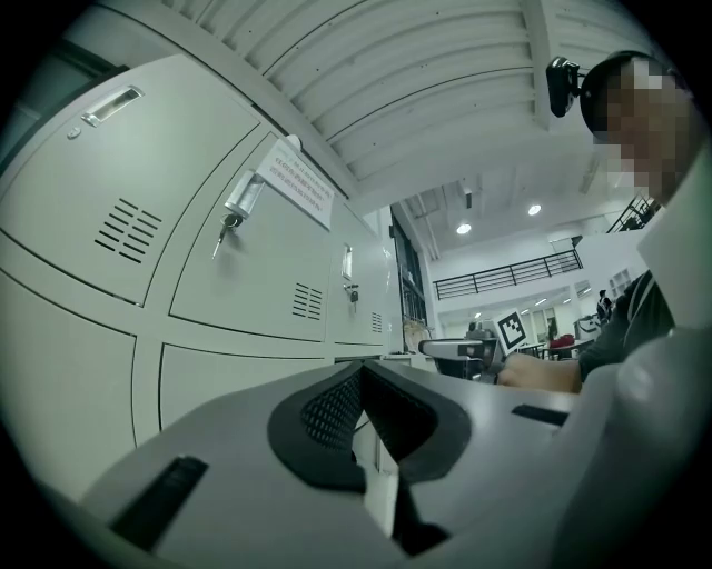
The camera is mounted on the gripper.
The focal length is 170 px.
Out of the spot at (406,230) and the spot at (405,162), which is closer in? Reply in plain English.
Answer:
It looks like the spot at (405,162) is nearer.
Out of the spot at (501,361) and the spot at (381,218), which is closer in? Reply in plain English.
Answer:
It looks like the spot at (501,361) is nearer.
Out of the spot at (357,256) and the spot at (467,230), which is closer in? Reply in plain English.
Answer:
It looks like the spot at (357,256) is nearer.
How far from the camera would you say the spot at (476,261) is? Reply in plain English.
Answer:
It's 18.7 ft away.
